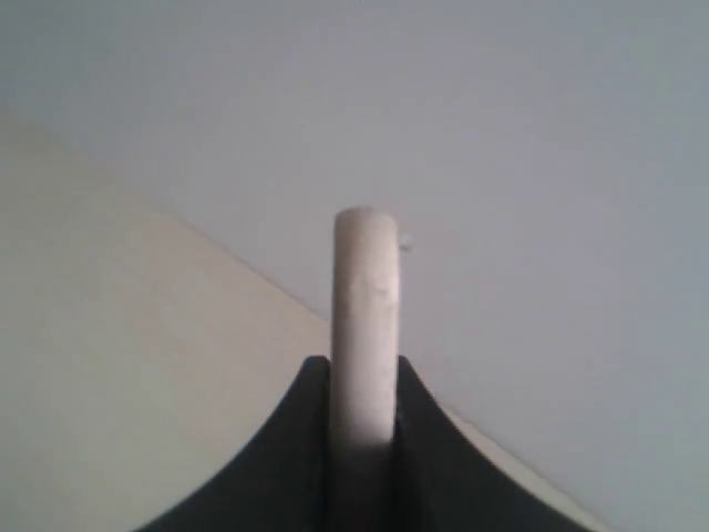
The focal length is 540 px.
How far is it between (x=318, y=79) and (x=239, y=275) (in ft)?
0.73

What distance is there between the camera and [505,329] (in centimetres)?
45.9

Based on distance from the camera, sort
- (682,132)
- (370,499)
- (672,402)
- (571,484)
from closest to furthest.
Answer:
(370,499)
(682,132)
(672,402)
(571,484)

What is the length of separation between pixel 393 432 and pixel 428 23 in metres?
0.36

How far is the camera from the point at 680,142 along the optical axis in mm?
358

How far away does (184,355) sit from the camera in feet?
1.50

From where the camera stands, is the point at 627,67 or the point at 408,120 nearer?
the point at 627,67

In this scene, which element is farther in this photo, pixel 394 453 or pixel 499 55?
pixel 499 55

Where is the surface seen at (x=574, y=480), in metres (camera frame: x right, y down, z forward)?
(0.192, 0.205, 0.479)

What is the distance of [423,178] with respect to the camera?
0.44m

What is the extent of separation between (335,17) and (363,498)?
398 millimetres

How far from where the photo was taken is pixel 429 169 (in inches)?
17.22

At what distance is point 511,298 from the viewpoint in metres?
0.45

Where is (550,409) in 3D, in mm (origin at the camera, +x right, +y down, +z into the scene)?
(167, 140, 466)

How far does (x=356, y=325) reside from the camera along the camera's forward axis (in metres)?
0.09

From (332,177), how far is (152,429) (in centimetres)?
24.3

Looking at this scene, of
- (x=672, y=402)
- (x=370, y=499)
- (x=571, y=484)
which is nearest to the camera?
(x=370, y=499)

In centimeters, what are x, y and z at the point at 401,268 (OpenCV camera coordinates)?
(4.3, 2.1, 48.2)

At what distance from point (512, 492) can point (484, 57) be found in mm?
366

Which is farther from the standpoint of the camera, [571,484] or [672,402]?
[571,484]

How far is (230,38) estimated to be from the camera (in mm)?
467

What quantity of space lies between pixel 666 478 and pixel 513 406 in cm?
12.6

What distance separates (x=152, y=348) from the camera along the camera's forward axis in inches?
17.72
